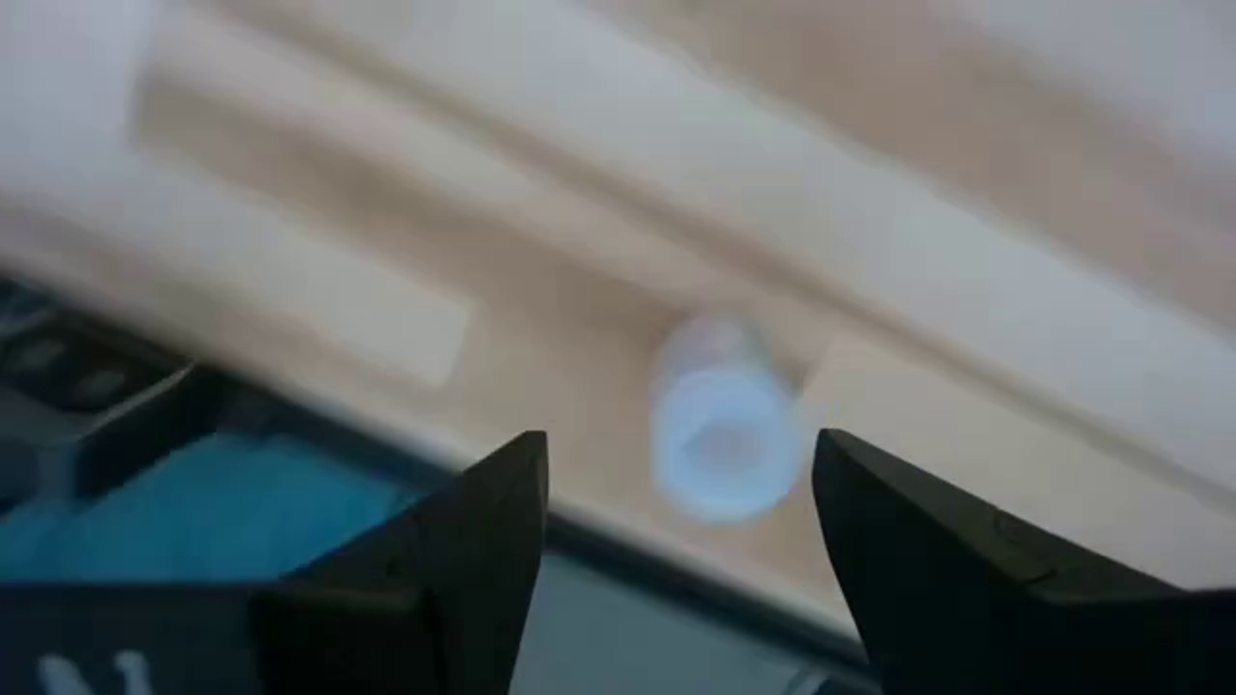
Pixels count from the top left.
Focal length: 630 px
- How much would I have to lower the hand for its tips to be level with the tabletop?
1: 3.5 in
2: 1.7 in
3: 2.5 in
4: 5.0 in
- 1: 3.5 in
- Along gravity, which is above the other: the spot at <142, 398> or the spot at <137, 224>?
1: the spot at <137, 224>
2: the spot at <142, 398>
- 2: the spot at <142, 398>
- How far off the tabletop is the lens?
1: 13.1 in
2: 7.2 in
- 2: 7.2 in
